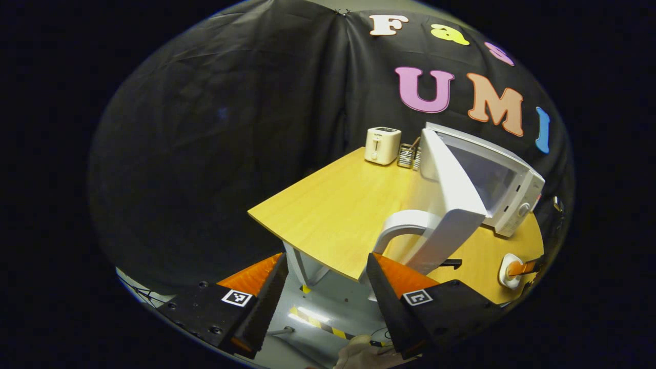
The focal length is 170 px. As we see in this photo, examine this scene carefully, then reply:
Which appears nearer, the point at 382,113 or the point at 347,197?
the point at 347,197

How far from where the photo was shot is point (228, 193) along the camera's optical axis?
1.678ft

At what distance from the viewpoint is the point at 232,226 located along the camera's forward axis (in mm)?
563

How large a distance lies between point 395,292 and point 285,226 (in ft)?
1.006

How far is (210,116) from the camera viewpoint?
0.355 m

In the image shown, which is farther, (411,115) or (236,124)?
(411,115)

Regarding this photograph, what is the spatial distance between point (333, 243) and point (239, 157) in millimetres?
447

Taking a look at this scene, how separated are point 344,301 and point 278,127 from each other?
1124mm

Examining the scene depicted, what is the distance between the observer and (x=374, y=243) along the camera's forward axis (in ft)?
1.029

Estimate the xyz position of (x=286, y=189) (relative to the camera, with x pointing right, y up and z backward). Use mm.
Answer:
(-127, -9, -487)

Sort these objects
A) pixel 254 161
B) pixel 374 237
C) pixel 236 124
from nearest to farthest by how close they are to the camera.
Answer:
pixel 374 237, pixel 236 124, pixel 254 161

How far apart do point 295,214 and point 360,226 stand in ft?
0.516

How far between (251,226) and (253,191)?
182 mm

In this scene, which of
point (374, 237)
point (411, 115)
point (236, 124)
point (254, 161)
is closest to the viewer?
point (374, 237)

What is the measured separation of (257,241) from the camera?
699mm

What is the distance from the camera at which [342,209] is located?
0.413 meters

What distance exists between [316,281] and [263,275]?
3.250 ft

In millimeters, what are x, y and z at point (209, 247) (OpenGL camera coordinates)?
(-475, -271, -484)

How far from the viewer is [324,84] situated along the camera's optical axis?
0.719 m

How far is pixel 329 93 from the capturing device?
76.6 cm

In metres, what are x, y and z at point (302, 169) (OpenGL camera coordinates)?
(-0.132, 0.102, -0.804)

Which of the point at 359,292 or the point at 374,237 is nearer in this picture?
the point at 374,237

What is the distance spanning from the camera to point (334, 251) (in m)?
0.296
